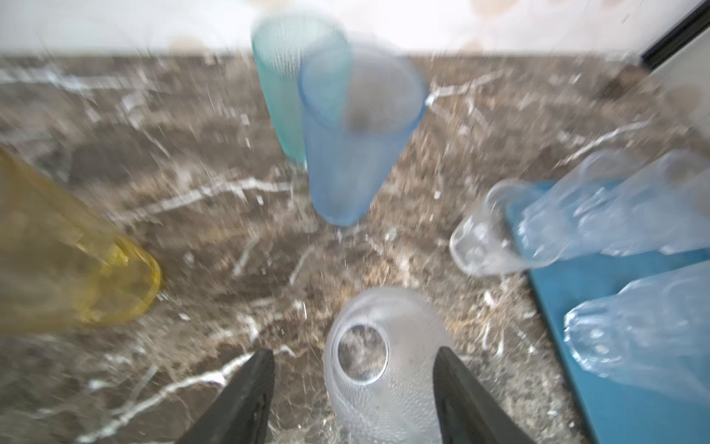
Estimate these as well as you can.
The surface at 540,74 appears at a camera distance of 43.5 cm.
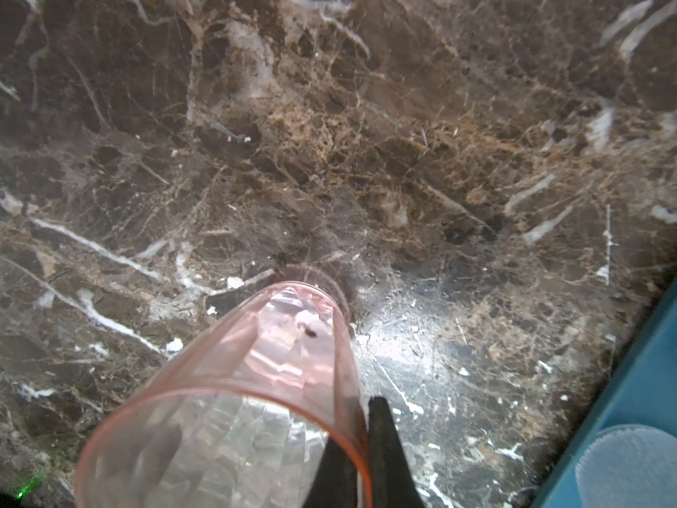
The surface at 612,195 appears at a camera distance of 11.2 cm.
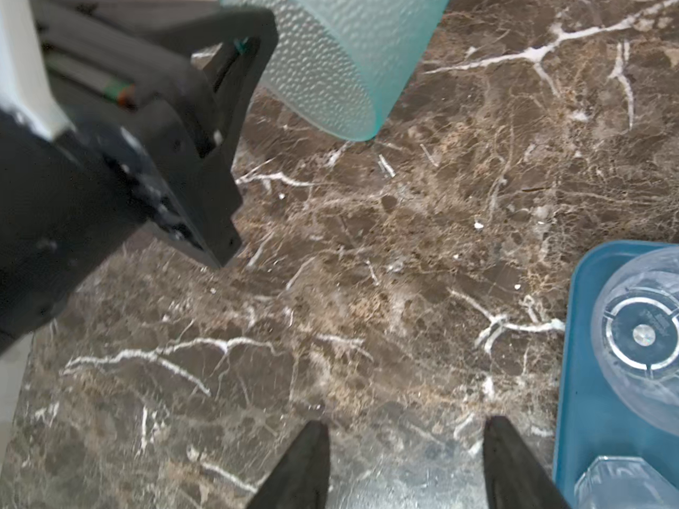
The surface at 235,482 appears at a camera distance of 37.5 cm.
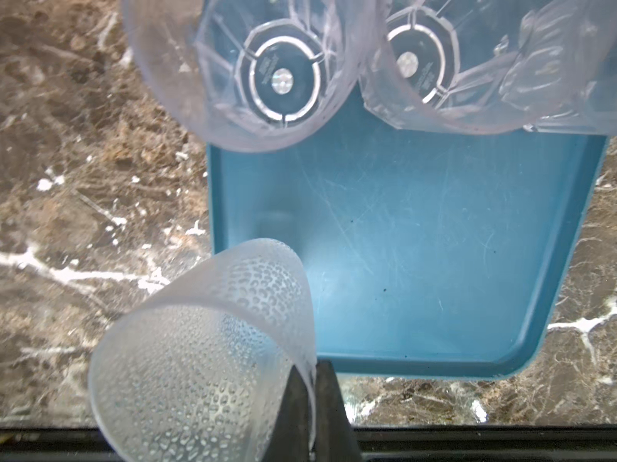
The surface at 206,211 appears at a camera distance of 20.0 cm.
